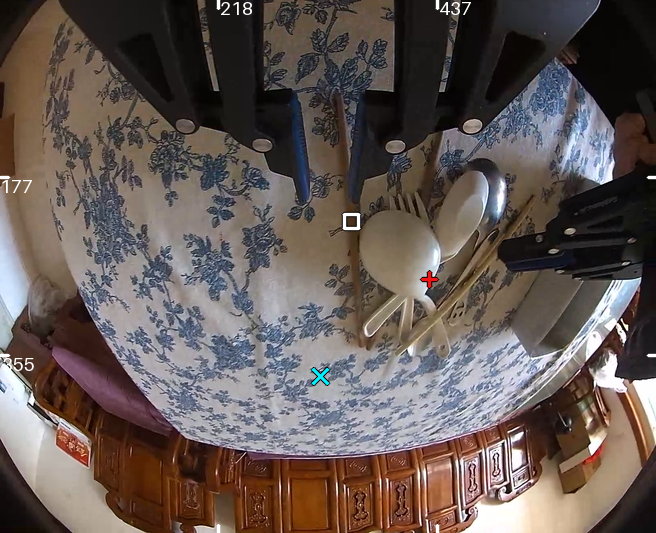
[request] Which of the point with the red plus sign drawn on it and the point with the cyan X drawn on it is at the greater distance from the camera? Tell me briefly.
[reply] I think the point with the cyan X drawn on it.
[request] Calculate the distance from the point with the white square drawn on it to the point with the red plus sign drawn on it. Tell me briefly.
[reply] About 2.5 in, straight-line.
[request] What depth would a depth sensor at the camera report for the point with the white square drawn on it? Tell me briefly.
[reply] It's 6.4 in away.
